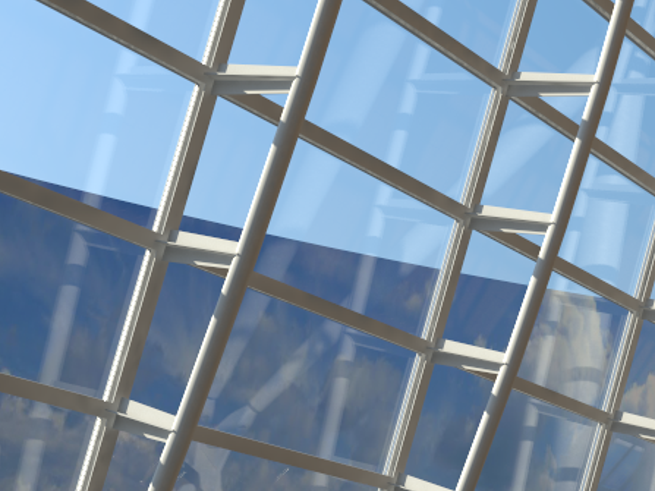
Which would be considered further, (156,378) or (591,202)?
(591,202)

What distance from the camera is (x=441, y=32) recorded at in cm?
1000

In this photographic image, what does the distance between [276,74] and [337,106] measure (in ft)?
4.72

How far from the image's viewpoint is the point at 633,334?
1212 cm

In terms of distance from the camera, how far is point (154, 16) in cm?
840

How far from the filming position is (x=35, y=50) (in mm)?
7877

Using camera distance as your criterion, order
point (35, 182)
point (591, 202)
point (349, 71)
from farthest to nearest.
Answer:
point (591, 202) > point (349, 71) > point (35, 182)

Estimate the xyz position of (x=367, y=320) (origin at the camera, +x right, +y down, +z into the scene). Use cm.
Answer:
(30, 56, 973)

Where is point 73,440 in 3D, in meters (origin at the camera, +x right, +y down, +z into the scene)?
(-1.59, 1.23, 8.22)

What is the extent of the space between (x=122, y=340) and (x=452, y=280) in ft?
9.89

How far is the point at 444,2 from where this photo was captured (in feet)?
33.2

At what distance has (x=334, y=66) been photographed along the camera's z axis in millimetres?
9418

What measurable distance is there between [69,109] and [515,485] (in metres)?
5.36

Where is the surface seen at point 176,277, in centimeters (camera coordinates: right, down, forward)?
(-98, 22, 864)

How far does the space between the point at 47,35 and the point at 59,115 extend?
450 millimetres

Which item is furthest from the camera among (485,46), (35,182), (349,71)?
(485,46)

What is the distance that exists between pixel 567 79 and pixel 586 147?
2.15 ft

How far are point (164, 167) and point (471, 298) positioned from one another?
3.17 m

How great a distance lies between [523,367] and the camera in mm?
11165

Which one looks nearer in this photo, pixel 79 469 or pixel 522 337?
pixel 79 469

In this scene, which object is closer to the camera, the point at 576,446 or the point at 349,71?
the point at 349,71

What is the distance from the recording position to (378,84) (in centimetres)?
972

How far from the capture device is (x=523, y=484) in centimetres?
1133
